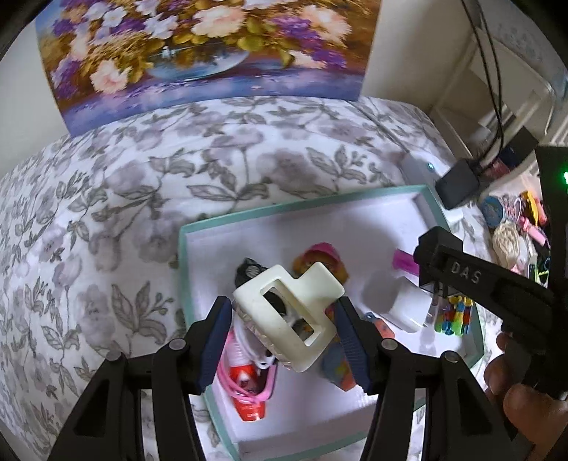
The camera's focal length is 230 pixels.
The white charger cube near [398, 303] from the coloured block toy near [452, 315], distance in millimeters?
79 mm
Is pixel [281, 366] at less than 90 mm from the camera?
no
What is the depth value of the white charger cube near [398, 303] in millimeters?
177 mm
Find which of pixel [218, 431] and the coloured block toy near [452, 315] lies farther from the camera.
the coloured block toy near [452, 315]
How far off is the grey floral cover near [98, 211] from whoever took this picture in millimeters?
217 mm
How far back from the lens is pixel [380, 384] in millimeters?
57 mm
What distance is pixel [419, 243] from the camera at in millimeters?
170 mm
